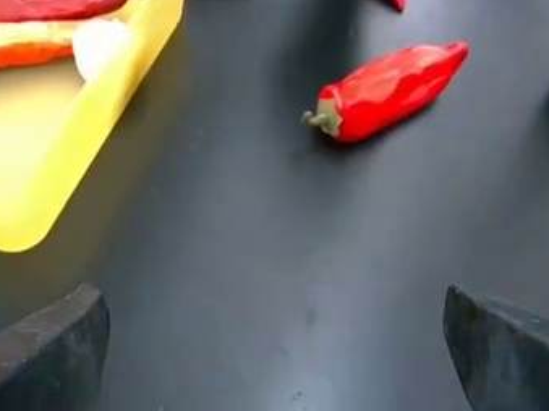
In standard image coordinates, where y grows downward, which of the dark red pepper located at (399, 81) or the chili located at (7, 0) has the larger y value?
A: the dark red pepper B: the chili
A
Which way should the chili located at (7, 0) slide to reach the farther side edge of the photo, left or right?
A: left B: right
B
The chili located at (7, 0) would end up on which side, left or right, if the picture were turned through 360°?
A: left B: right
A
